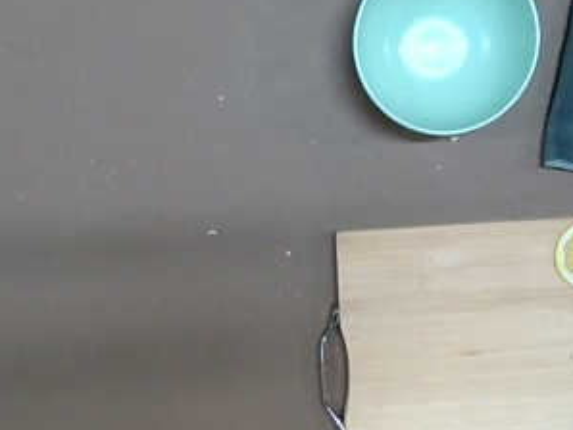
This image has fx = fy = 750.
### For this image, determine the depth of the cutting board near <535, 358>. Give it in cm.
61.0 centimeters

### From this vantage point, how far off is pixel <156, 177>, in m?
0.606 meters

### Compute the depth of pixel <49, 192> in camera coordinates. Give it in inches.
24.0 inches

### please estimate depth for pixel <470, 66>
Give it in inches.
22.9 inches

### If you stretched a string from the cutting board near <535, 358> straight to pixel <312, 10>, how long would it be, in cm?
33.5 centimeters

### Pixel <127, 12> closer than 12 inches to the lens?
no

